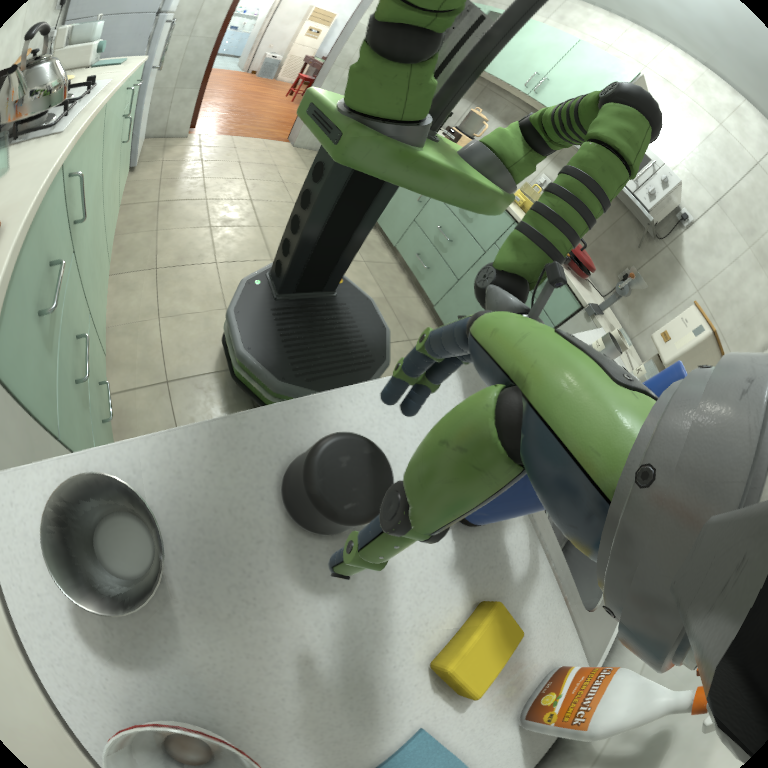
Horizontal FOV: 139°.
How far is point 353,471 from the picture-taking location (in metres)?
0.21

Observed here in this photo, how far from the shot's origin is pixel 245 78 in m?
3.16

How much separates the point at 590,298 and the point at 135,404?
192.9 cm

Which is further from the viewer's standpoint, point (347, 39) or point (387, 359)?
point (347, 39)

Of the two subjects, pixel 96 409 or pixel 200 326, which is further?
pixel 200 326

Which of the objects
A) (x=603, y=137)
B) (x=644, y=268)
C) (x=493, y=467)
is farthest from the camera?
(x=644, y=268)

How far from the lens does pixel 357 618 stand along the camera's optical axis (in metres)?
0.21

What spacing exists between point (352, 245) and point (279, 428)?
2.853ft

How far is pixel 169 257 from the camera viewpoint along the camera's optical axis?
3.833ft

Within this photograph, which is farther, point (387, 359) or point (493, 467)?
point (387, 359)

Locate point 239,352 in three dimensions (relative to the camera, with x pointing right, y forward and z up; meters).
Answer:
(-0.437, 0.885, 0.095)

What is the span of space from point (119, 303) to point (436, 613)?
4.765 ft

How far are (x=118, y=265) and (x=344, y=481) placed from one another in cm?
155.1

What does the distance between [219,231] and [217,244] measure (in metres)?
0.12

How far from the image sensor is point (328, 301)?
1.16m

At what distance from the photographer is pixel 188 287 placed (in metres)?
1.16

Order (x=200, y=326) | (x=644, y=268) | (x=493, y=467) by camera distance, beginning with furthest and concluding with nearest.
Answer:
(x=644, y=268)
(x=200, y=326)
(x=493, y=467)

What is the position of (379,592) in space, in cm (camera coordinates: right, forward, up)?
(-0.4, 23.3, -18.1)

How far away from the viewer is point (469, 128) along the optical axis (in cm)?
152.1

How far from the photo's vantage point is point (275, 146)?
2.15 meters

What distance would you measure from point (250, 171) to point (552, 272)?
2.36 meters

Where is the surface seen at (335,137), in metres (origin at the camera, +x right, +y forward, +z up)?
(-0.079, 0.399, 0.400)

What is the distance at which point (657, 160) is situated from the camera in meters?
0.79
